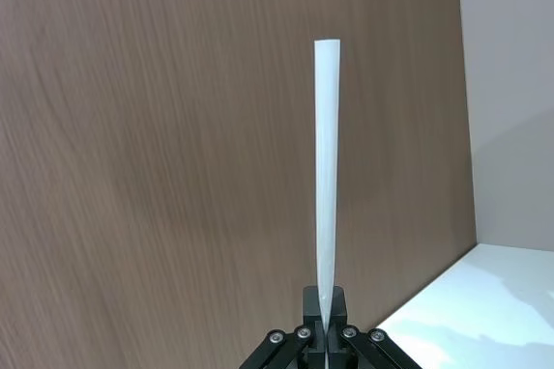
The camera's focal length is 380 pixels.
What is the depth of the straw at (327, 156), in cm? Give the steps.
Physical size ≈ 11.7 cm
Edge pixels: (327, 40), (327, 335)
Apparent size = 335 − 40 = 295 px
Depth = focal length × physical size ÷ apparent size = 380 × 11.7 ÷ 295 = 15.1 cm
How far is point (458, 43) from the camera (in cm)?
63.5
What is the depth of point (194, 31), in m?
0.317
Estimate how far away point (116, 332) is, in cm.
29.4
